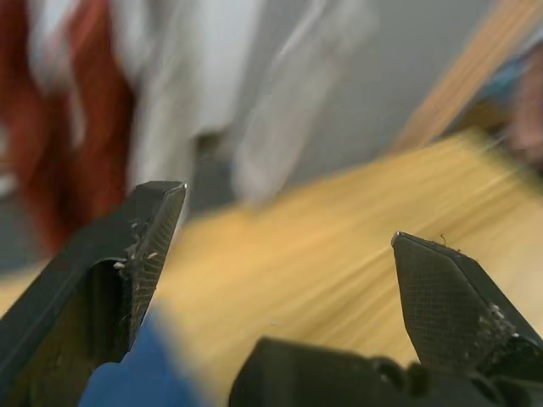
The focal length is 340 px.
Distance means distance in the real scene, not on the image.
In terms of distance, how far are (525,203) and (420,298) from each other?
37.2 cm

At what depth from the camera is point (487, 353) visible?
0.06 m

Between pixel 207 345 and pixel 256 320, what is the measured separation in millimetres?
38

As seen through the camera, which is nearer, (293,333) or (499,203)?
(293,333)

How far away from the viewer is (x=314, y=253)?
0.29 metres

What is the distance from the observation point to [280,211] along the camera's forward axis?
323 mm

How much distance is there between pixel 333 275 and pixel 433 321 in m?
0.20

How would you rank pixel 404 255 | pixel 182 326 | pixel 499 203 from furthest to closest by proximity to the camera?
pixel 499 203 > pixel 182 326 > pixel 404 255

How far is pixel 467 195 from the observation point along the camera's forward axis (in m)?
0.37

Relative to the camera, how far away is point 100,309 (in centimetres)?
6.3

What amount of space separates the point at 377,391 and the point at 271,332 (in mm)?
201

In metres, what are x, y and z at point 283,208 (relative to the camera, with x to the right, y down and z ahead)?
(0.014, 0.004, 0.326)

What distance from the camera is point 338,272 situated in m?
0.28

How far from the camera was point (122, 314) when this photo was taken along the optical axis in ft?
0.22

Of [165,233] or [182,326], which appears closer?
[165,233]

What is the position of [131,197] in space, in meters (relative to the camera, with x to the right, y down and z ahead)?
(-0.032, -0.001, 0.077)

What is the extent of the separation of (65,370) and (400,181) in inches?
14.68

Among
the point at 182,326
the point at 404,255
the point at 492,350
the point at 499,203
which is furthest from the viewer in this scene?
the point at 499,203

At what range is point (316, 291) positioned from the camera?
267 millimetres

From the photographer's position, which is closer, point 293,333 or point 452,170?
point 293,333

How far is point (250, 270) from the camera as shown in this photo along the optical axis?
27.5 centimetres

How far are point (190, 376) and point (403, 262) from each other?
170 mm

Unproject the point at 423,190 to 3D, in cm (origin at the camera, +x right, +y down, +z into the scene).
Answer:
(17.1, -1.5, 37.0)
